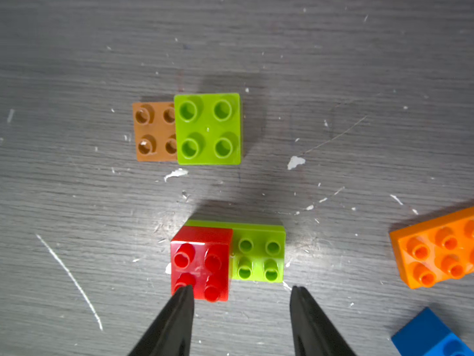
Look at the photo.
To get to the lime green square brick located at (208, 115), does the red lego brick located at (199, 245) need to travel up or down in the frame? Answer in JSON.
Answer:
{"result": "up"}
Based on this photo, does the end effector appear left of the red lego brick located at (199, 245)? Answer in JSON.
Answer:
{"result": false}
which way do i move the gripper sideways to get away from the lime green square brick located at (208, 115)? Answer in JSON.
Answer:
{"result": "right"}
